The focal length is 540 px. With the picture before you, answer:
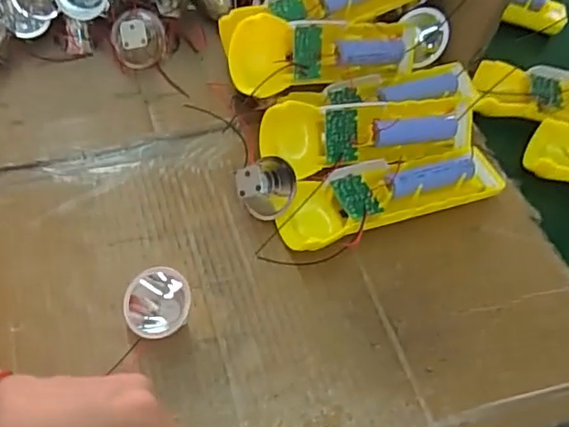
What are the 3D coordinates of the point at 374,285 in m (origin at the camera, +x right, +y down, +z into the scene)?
(0.057, 0.050, 0.370)

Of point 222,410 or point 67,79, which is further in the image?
point 67,79

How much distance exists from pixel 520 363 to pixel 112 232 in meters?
0.27

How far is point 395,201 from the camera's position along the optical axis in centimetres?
38.4

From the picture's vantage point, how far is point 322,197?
15.26 inches

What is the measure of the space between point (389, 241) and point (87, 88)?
0.26 m

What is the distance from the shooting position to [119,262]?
354 millimetres

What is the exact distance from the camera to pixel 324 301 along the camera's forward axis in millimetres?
362

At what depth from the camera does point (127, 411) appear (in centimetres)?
21.8

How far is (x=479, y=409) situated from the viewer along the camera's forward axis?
32.7 centimetres

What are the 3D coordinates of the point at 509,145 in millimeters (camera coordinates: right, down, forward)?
(183, -53, 515)

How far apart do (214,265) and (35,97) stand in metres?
0.20

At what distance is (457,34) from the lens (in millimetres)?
448

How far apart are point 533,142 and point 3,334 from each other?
40.5 centimetres

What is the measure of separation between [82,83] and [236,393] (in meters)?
0.28

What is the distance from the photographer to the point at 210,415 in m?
0.30

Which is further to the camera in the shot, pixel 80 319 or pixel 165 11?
pixel 165 11

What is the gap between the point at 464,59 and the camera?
465 mm

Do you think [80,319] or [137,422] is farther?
[80,319]

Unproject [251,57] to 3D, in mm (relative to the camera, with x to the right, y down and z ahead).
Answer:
(-26, -105, 391)

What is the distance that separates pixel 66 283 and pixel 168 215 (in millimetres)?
86

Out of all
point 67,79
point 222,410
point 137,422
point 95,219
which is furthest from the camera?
point 67,79

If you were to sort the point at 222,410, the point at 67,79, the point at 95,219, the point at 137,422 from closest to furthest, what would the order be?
the point at 137,422 < the point at 222,410 < the point at 95,219 < the point at 67,79
